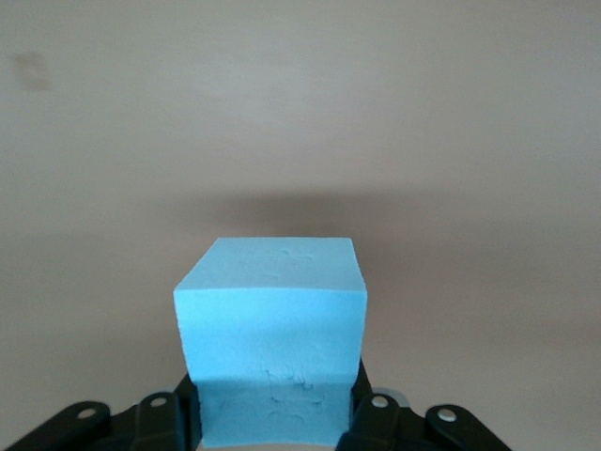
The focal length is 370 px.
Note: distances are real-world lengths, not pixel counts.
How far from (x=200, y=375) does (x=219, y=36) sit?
0.273 m

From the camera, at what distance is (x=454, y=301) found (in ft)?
1.197

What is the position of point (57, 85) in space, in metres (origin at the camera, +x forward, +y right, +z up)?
(0.300, -0.205, 0.120)

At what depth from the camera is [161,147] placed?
316 mm

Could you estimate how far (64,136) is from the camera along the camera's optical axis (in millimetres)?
310

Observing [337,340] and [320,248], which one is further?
[320,248]

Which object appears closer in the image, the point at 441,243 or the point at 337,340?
the point at 337,340

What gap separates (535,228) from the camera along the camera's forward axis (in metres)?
0.350

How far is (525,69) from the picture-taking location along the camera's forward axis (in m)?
0.314

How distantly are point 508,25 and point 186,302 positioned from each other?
1.127 feet

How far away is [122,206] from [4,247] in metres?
0.118

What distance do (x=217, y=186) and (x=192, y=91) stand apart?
82 mm

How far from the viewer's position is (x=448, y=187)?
336mm

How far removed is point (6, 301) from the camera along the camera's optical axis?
34.4 cm

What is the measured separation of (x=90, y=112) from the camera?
0.307 m

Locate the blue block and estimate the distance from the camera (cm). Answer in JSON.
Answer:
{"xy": [270, 319], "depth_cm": 11.8}

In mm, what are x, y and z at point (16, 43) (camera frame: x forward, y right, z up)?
(292, -231, 150)

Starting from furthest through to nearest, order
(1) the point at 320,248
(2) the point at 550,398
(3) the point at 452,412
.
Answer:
(2) the point at 550,398
(1) the point at 320,248
(3) the point at 452,412
